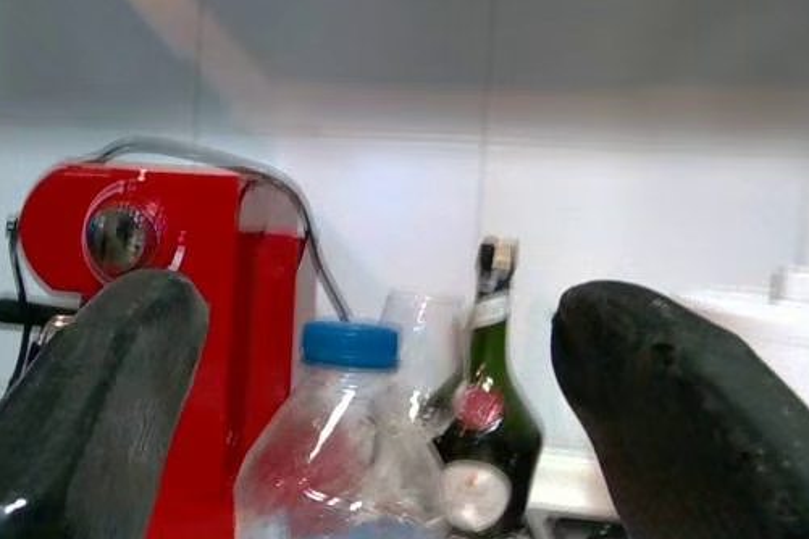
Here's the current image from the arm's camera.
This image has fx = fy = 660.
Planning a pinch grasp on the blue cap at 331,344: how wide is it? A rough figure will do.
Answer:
13 millimetres
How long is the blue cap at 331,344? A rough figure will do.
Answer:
My estimate is 28 millimetres.
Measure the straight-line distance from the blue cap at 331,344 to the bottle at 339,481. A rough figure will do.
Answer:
It comes to 39 millimetres.
